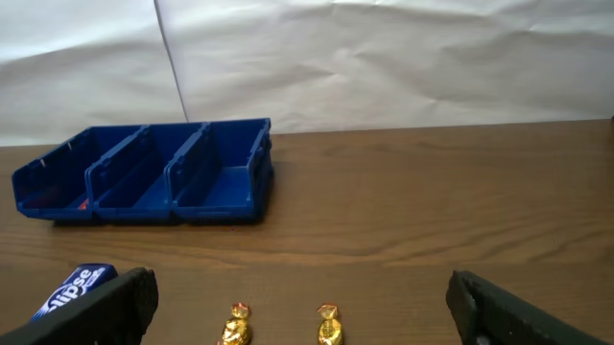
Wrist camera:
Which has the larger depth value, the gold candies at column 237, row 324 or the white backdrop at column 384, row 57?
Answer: white backdrop
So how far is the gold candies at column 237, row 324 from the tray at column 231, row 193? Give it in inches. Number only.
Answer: 8.7
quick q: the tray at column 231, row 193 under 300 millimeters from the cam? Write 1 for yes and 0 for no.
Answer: 0
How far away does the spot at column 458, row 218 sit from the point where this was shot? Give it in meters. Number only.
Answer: 0.375
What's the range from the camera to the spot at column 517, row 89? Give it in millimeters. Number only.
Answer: 557
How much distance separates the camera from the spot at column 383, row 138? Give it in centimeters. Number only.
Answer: 57.8
